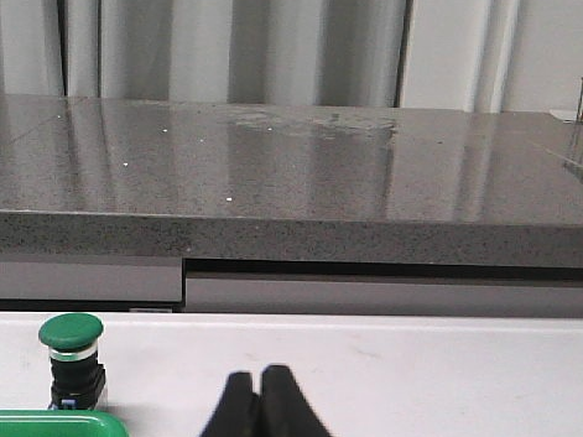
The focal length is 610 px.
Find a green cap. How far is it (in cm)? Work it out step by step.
Location: (71, 331)
Edges: (40, 331), (102, 331)
Size in pixels = 102 - 40 = 62 px
Real size ≈ 3.8 cm
Depth = focal length × real size / size in pixels = 610 × 3.8 / 62 = 37.4 cm
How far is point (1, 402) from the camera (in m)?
0.438
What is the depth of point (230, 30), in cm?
105.2
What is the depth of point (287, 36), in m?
1.098
